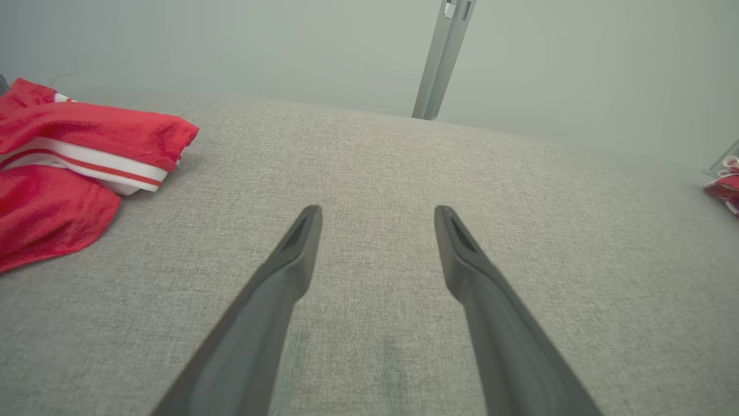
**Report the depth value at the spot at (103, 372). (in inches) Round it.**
~5 inches

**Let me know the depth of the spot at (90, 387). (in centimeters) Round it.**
~11 centimeters

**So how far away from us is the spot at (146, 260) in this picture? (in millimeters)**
~159 millimeters

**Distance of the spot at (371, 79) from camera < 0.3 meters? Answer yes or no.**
No

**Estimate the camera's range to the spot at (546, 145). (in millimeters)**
~400 millimeters

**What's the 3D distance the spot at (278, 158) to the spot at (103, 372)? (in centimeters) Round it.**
~18 centimeters

